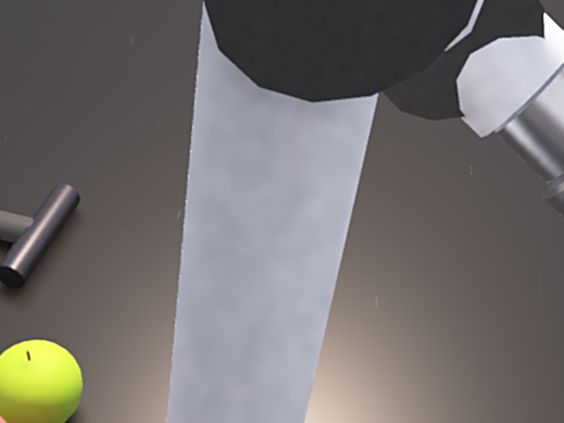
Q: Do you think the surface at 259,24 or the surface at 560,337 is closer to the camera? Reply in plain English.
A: The surface at 259,24, I think.
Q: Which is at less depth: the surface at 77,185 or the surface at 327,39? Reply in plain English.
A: The surface at 327,39 is in front.
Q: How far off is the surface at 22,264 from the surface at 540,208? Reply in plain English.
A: Just about 0.483 m.
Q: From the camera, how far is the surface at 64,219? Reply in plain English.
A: Looks like 0.969 m.
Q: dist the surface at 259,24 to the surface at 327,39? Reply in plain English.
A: 0.023 m or so.
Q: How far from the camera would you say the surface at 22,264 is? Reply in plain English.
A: 0.915 m from the camera.
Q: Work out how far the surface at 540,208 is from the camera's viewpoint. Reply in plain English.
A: I'd say 1.018 m.
